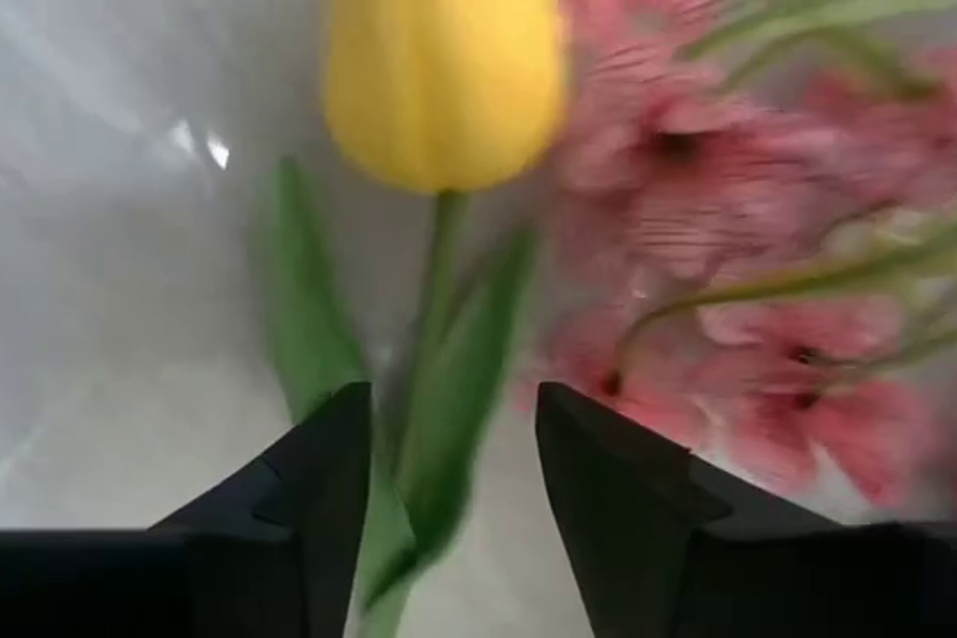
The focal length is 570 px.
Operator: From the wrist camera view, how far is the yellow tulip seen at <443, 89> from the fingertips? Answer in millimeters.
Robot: 58
